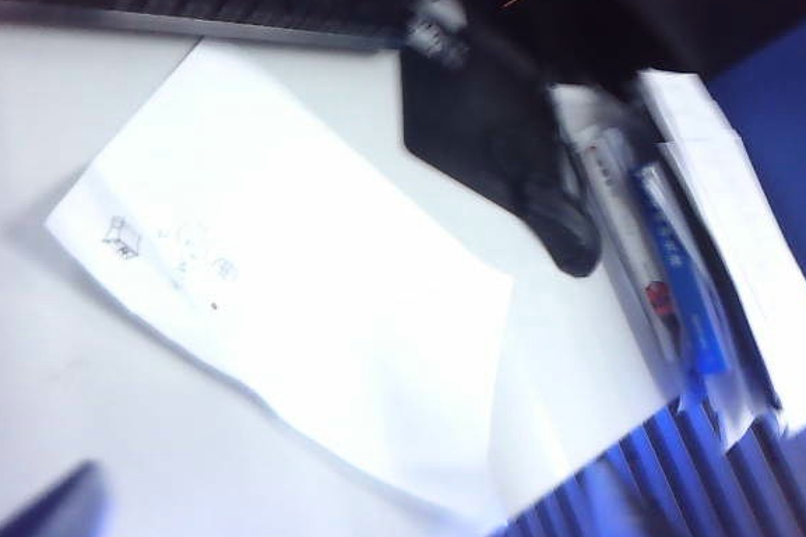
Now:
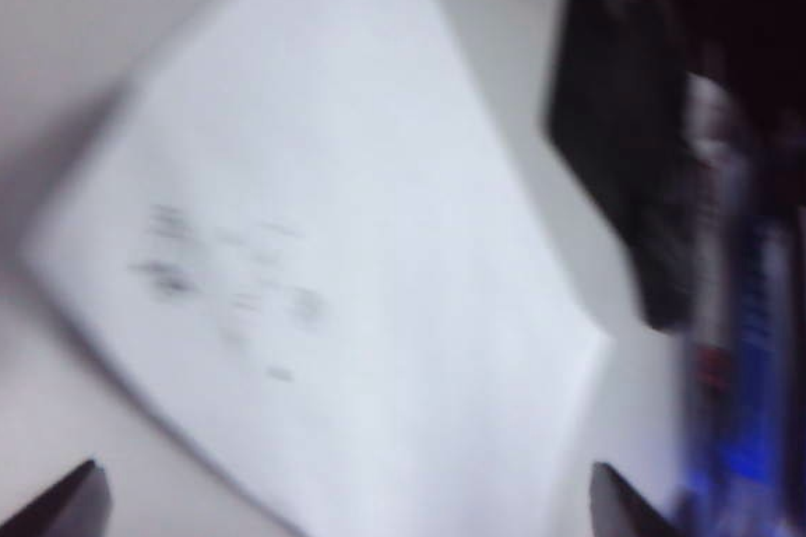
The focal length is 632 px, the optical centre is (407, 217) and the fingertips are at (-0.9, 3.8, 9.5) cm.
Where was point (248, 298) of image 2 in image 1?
[181, 264]
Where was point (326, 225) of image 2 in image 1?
[230, 222]
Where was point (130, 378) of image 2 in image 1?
[108, 293]
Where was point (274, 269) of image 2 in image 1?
[196, 247]
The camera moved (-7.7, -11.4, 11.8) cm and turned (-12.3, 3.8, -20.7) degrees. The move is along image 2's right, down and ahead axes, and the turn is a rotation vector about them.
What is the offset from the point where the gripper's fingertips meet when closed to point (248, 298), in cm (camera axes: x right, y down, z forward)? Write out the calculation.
Match in image 1: (181, 264)
Lens distortion: small
Corrected for the turn = (181, 264) rotated by (12.3, -3.8, 20.7) degrees = (151, 35)
Parallax in y = 35 - 298 = -263 px
Pixels from centre = 35 - 217 = -182 px
Depth = (focal length × move down - pixels from centre × move ahead) / parallax = (632 × (-11.4) - (-182) × 11.8) / (-263) = (-7204.8 - (-2147.6)) / (-263) = -5057.2 / (-263) = 19.2 cm
Right of the camera = (x - centre x) × depth / focal length = (248 - 407) × 19.2 / 632 = -4.8 cm
Down from the camera = (y - centre y) × depth / focal length = (298 - 217) × 19.2 / 632 = 2.5 cm
Offset = (right, down, depth) - fingertips = (-4.8, 2.5, 19.2) - (-0.9, 3.8, 9.5) = (-3.9, -1.3, 9.7) cm
Would the fingertips close on that exact spot? no
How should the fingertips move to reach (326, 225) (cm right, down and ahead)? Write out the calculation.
Match in image 1: (230, 222)
Lens distortion: small
Corrected for the turn = (230, 222) rotated by (12.3, -3.8, 20.7) degrees = (213, 11)
Parallax in y = 11 - 225 = -214 px
Pixels from centre = 11 - 217 = -206 px
Depth = (focal length × move down - pixels from centre × move ahead) / parallax = (632 × (-11.4) - (-206) × 11.8) / (-214) = (-7204.8 - (-2430.8)) / (-214) = -4774 / (-214) = 22.3 cm
Right of the camera = (x - centre x) × depth / focal length = (326 - 407) × 22.3 / 632 = -2.9 cm
Down from the camera = (y - centre y) × depth / focal length = (225 - 217) × 22.3 / 632 = 0.3 cm
Offset = (right, down, depth) - fingertips = (-2.9, 0.3, 22.3) - (-0.9, 3.8, 9.5) = (-2.0, -3.5, 12.8) cm
Would the fingertips close on that exact spot? no
